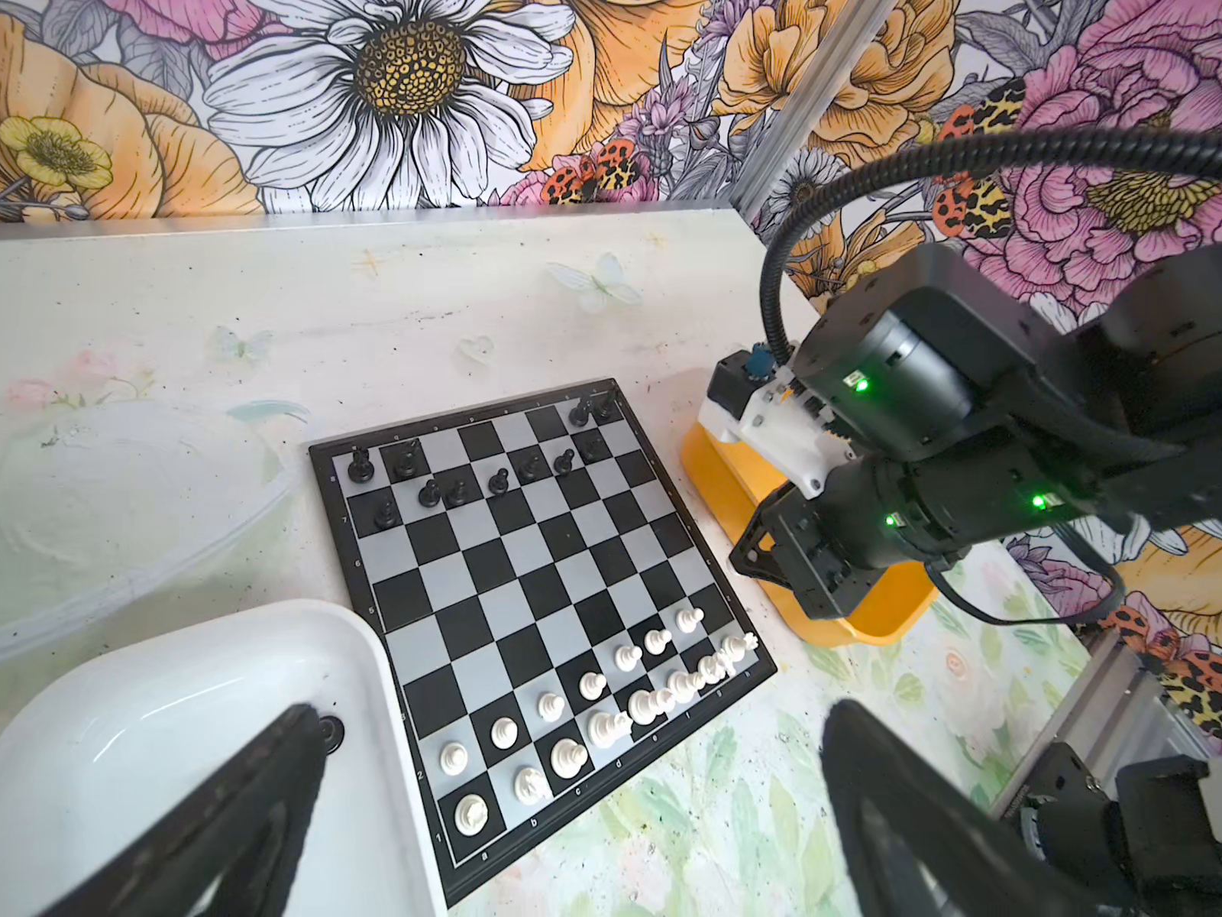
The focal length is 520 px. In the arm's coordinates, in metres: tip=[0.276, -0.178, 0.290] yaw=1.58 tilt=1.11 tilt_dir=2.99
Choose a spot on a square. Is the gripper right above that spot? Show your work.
Square: at (521, 647)
Where the gripper would land: (430, 809)
Gap right in the image ≈ 0.049 m
Gap up in the image ≈ 0.088 m
Image right, in the arm's axes = (cos(yaw), sin(yaw)) = (cos(1.58), sin(1.58)) = (-0.009, 1.000)
Image up, in the arm's axes = (-sin(yaw), cos(yaw)) = (-1.000, -0.009)
Move = gap right * image right + gap up * image up = 0.049 * (-0.009, 1.000) + 0.088 * (-1.000, -0.009) = (-0.088, 0.048) m
New position = tip + move = (0.276, -0.178) + (-0.088, 0.048) = (0.188, -0.130) m
Length of the move = sqrt((-0.088)^2 + 0.048^2) = 0.100 m
Lined up (within 0.02 m)? 0.100 >= 0.02, so no
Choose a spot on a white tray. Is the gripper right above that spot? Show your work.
White tray: at (134, 727)
Where the gripper would land: (430, 809)
Gap right in the image ≈ -0.162 m
Gap up in the image ≈ 0.034 m
Image right, in the arm's axes = (cos(yaw), sin(yaw)) = (cos(1.58), sin(1.58)) = (-0.009, 1.000)
Image up, in the arm's axes = (-sin(yaw), cos(yaw)) = (-1.000, -0.009)
Move = gap right * image right + gap up * image up = -0.162 * (-0.009, 1.000) + 0.034 * (-1.000, -0.009) = (-0.033, -0.162) m
New position = tip + move = (0.276, -0.178) + (-0.033, -0.162) = (0.243, -0.340) m
Length of the move = sqrt((-0.033)^2 + (-0.162)^2) = 0.165 m
Lined up (within 0.02 m)? 0.165 >= 0.02, so no
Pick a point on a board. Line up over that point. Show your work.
Board: at (505, 590)
Where the gripper would land: (430, 809)
Gap right in the image ≈ 0.035 m
Gap up in the image ≈ 0.124 m
Image right, in the arm's axes = (cos(yaw), sin(yaw)) = (cos(1.58), sin(1.58)) = (-0.009, 1.000)
Image up, in the arm's axes = (-sin(yaw), cos(yaw)) = (-1.000, -0.009)
Move = gap right * image right + gap up * image up = 0.035 * (-0.009, 1.000) + 0.124 * (-1.000, -0.009) = (-0.124, 0.034) m
New position = tip + move = (0.276, -0.178) + (-0.124, 0.034) = (0.152, -0.144) m
Length of the move = sqrt((-0.124)^2 + 0.034^2) = 0.129 m
Already lined up (within 0.02 m)? 0.129 >= 0.02, so no
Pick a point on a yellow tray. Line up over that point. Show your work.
Yellow tray: at (735, 479)
Where the gripper would land: (430, 809)
Gap right in the image ≈ 0.216 m
Gap up in the image ≈ 0.216 m
Image right, in the arm's axes = (cos(yaw), sin(yaw)) = (cos(1.58), sin(1.58)) = (-0.009, 1.000)
Image up, in the arm's axes = (-sin(yaw), cos(yaw)) = (-1.000, -0.009)
Move = gap right * image right + gap up * image up = 0.216 * (-0.009, 1.000) + 0.216 * (-1.000, -0.009) = (-0.218, 0.214) m
New position = tip + move = (0.276, -0.178) + (-0.218, 0.214) = (0.058, 0.036) m
Length of the move = sqrt((-0.218)^2 + 0.214^2) = 0.305 m
Already lined up (within 0.02 m)? 0.305 >= 0.02, so no
